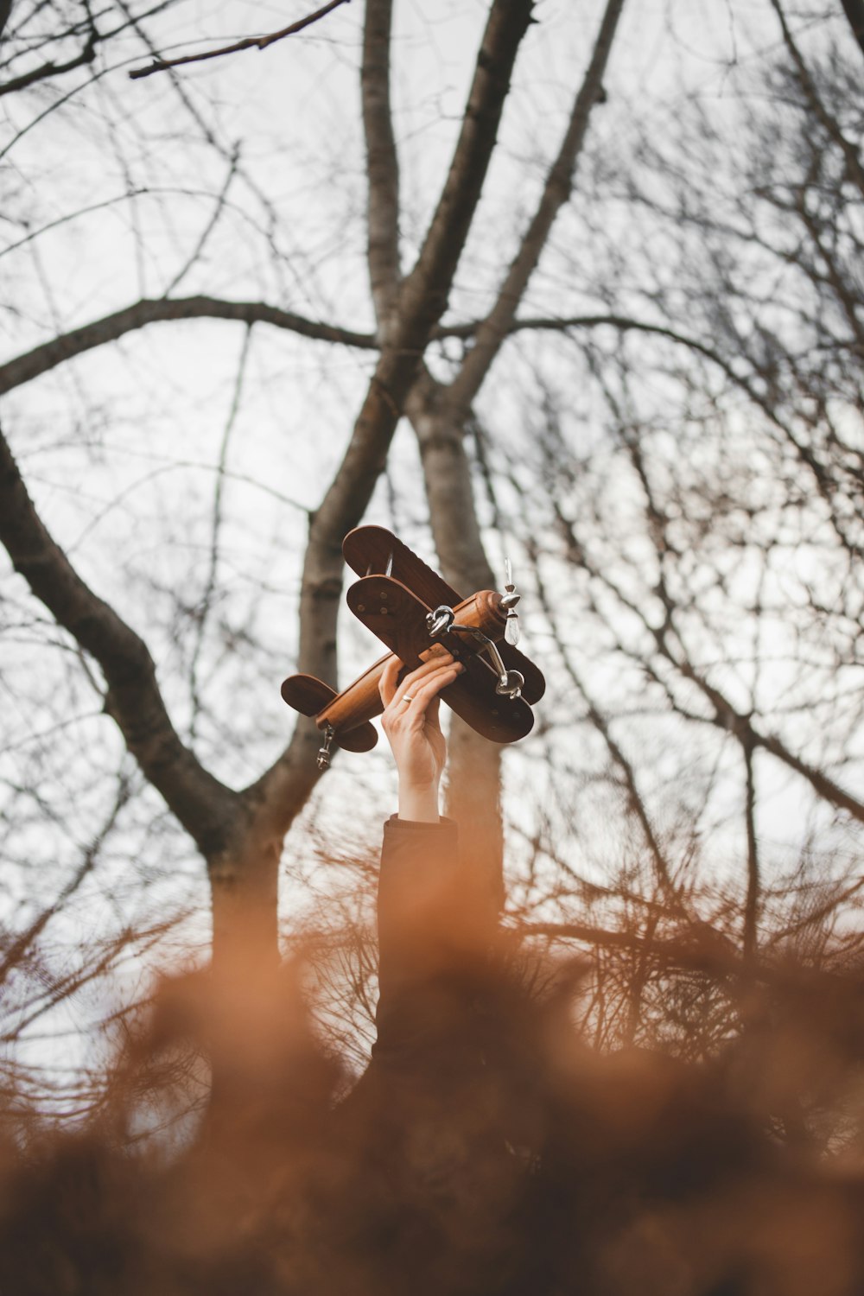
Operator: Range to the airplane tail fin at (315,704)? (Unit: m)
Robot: around 1.545 metres
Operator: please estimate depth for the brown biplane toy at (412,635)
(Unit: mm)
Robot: around 1357 millimetres
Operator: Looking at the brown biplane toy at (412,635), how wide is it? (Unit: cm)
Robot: around 24.4 centimetres
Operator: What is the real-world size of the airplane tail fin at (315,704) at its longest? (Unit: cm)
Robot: around 12.2 centimetres
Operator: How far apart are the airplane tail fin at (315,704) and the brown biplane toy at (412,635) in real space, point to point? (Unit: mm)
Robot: around 231 millimetres
